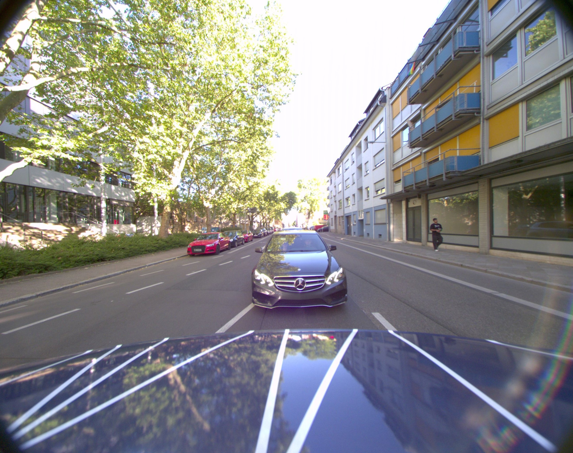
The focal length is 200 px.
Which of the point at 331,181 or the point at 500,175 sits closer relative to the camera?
the point at 500,175

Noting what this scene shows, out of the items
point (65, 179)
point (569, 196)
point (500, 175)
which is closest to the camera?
point (500, 175)

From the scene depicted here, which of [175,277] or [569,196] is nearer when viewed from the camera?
[175,277]

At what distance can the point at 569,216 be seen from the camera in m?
14.5

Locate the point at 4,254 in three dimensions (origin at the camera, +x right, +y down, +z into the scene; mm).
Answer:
(-10231, 912, 7261)

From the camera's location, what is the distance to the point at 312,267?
13.0 ft

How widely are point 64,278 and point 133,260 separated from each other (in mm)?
3739

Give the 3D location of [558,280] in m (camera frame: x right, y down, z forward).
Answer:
(7.43, 1.41, 5.52)

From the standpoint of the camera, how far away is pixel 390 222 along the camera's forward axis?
17.4 m

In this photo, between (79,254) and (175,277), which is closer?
(175,277)

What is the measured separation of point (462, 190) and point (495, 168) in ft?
9.78

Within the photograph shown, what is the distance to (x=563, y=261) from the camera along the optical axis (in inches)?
254

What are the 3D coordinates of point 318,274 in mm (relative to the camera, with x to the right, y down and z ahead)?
(547, 829, 3627)

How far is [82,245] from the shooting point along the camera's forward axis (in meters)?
9.82

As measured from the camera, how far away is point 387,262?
9122 millimetres

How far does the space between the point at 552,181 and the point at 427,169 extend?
4323mm

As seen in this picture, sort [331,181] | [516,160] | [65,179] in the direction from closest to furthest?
[516,160]
[65,179]
[331,181]

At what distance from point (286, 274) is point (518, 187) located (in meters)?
10.0

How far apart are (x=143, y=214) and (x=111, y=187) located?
19014 millimetres

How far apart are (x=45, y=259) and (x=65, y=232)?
10255 millimetres

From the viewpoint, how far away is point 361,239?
22115 millimetres

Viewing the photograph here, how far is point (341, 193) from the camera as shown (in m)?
33.9

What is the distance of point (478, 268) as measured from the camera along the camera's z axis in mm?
7203
